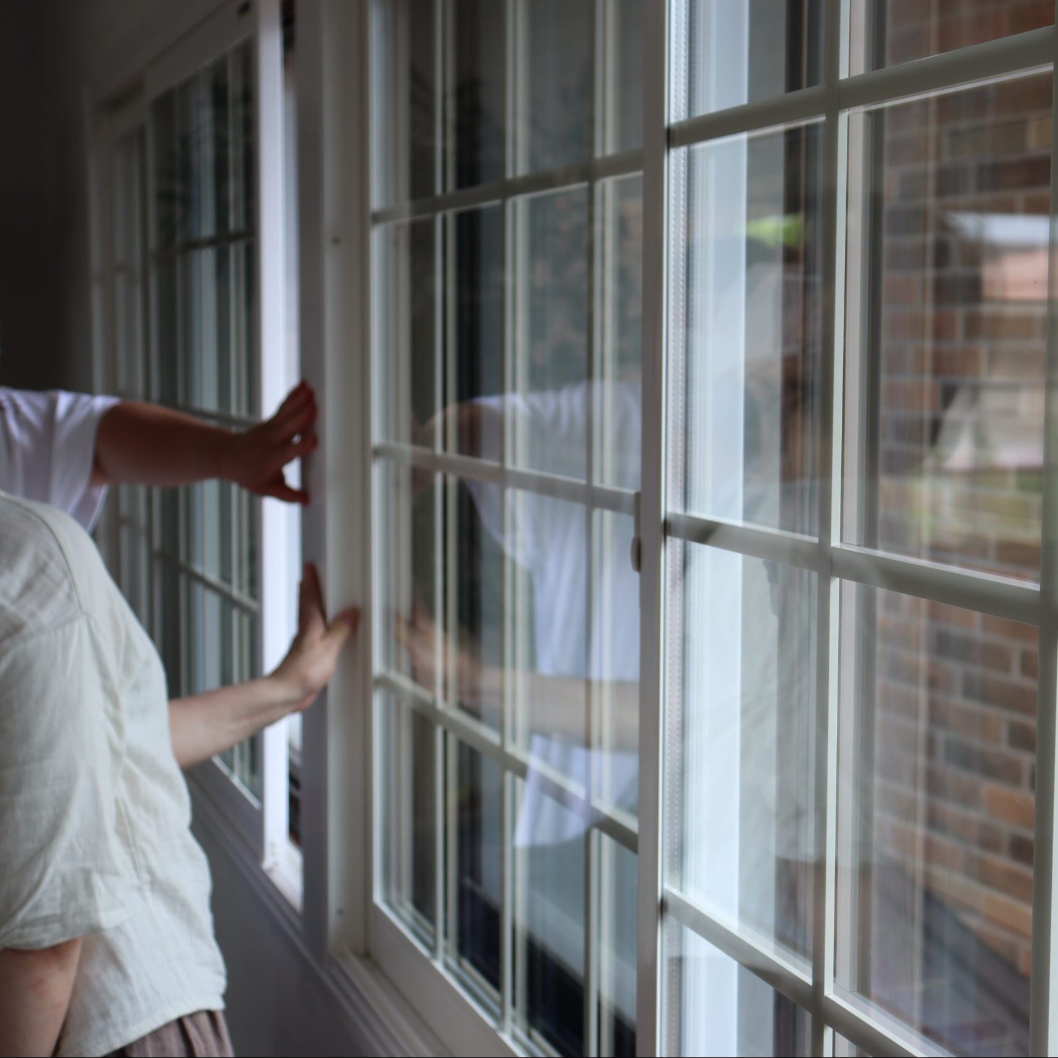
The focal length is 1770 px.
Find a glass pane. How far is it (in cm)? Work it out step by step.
Position in the image: (746, 328)
Edge pixels: (746, 518), (749, 137)
Apparent size = sqrt((749 - 746)^2 + (518 - 137)^2) = 381 px
True size: about 30.6 cm
Depth = focal length * true size / apparent size = 1770 * 30.6 / 381 = 142.2 cm
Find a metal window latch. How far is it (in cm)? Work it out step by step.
Position in the image: (637, 534)
Edge pixels: (637, 492), (637, 572)
Apparent size = 572 - 492 = 80 px
True size: about 6.9 cm
Depth = focal length * true size / apparent size = 1770 * 6.9 / 80 = 152.7 cm
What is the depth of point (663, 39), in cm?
143.2
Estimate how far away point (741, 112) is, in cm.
140.0
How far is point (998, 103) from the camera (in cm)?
126.2
